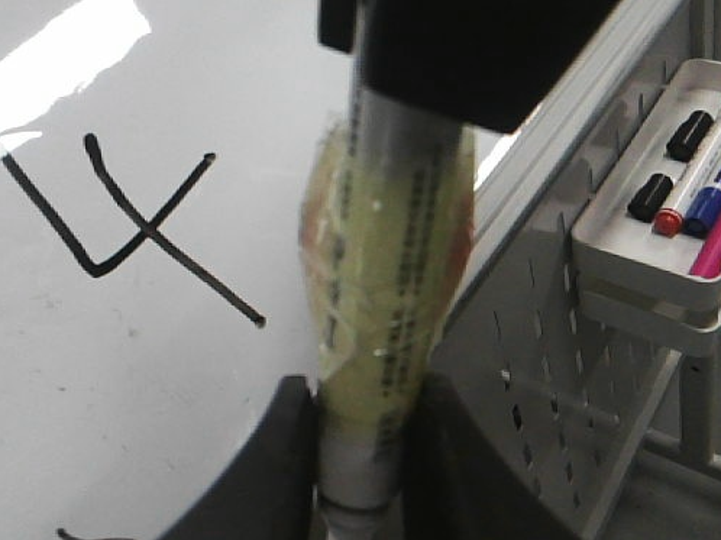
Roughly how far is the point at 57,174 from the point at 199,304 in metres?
0.054

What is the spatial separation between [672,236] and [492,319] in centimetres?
14.2

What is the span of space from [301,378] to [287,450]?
24mm

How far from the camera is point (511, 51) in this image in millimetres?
79

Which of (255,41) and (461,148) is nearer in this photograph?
(461,148)

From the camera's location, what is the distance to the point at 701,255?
0.413 meters

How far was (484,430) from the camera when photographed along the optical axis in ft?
1.375

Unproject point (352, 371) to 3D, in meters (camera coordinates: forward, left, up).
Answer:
(0.105, 0.001, -0.015)

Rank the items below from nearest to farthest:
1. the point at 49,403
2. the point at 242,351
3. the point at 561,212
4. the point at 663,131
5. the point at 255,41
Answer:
1. the point at 49,403
2. the point at 242,351
3. the point at 255,41
4. the point at 561,212
5. the point at 663,131

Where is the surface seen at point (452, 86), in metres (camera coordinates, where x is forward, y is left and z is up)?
(0.082, -0.011, 0.021)

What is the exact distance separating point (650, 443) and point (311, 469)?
1061mm

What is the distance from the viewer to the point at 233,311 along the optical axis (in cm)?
21.0

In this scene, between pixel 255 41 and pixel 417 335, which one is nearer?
pixel 417 335

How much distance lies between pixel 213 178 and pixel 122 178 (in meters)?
0.026

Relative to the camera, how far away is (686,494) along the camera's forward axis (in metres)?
1.042

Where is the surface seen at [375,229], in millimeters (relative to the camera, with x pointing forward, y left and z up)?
(93, -2, 5)

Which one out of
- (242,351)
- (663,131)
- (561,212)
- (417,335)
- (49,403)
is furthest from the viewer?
(663,131)

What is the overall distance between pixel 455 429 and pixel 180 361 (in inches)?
4.82

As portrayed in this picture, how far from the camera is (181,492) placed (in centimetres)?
19.3

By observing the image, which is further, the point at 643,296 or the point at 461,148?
the point at 643,296

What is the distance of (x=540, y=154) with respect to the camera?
26.3cm

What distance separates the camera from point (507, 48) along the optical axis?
79mm

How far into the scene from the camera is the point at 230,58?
0.759 feet
